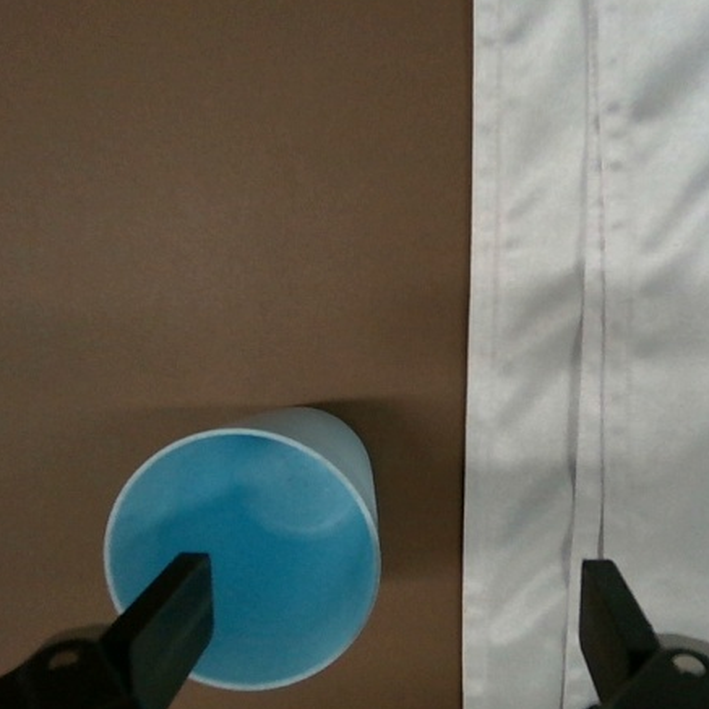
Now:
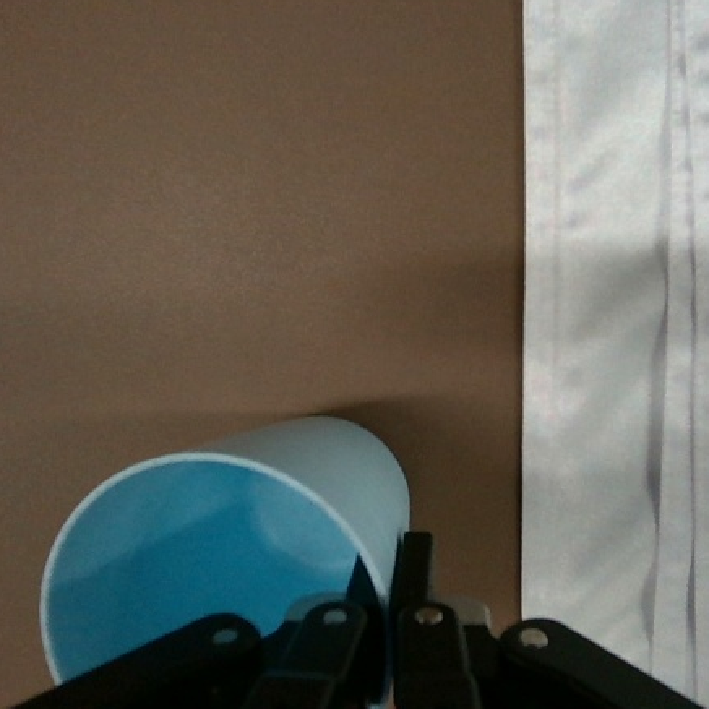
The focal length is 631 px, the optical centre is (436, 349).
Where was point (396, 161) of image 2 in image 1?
[369, 190]
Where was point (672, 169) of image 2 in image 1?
[588, 205]
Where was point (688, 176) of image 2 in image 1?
[600, 210]
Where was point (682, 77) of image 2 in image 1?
[596, 132]
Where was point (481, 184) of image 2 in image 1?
[436, 211]
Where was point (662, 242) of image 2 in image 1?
[580, 262]
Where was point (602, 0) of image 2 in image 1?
[535, 71]
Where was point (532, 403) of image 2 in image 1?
[474, 389]
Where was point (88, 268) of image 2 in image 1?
[112, 269]
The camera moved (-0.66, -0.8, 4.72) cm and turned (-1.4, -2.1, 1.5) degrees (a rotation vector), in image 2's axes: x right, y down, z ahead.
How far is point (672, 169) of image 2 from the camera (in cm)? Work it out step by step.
In image 1: (588, 205)
Lens distortion: small
Corrected for the turn = (588, 205) rotated by (1.4, 2.1, -1.5) degrees = (610, 183)
Parallax in x = 610 − 672 = -62 px
Pixels from centre = 610 − 436 = 174 px
Depth = (focal length × move right − pixels from centre × move ahead) ÷ parallax = (631 × (-0.66) − 174 × 4.72) ÷ (-62) = (-416.46 − 821.28) ÷ (-62) = -1237.74 ÷ (-62) = 20.0 cm
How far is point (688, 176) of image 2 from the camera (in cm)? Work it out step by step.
In image 1: (600, 210)
Lens distortion: small
Corrected for the turn = (600, 210) rotated by (1.4, 2.1, -1.5) degrees = (622, 188)
Parallax in x = 622 − 688 = -66 px
Pixels from centre = 622 − 436 = 186 px
Depth = (focal length × move right − pixels from centre × move ahead) ÷ parallax = (631 × (-0.66) − 186 × 4.72) ÷ (-66) = (-416.46 − 877.92) ÷ (-66) = -1294.38 ÷ (-66) = 19.6 cm
